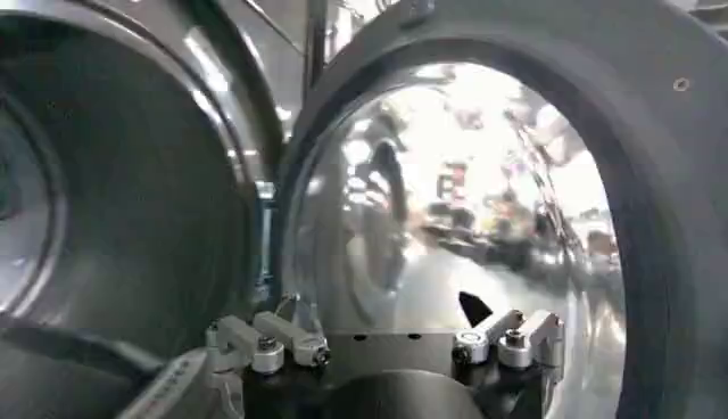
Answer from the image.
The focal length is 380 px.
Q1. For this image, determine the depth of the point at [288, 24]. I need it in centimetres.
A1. 60.3 centimetres

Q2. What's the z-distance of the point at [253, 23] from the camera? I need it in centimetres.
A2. 50.2 centimetres

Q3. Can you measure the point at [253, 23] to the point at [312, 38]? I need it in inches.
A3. 7.8 inches

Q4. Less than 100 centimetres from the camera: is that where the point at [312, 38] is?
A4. yes

